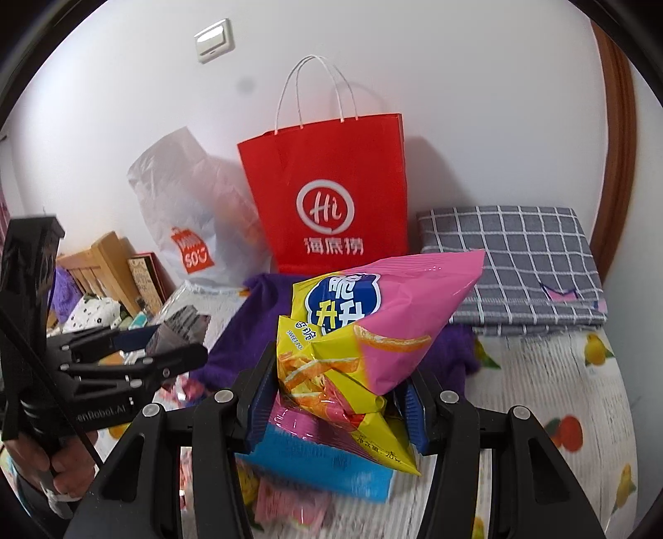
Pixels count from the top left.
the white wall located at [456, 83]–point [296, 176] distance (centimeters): 31.2
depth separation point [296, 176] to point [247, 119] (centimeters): 7.4
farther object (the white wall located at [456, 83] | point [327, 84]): point [327, 84]
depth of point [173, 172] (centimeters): 31.0
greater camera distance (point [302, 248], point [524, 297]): point [302, 248]
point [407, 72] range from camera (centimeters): 29.9
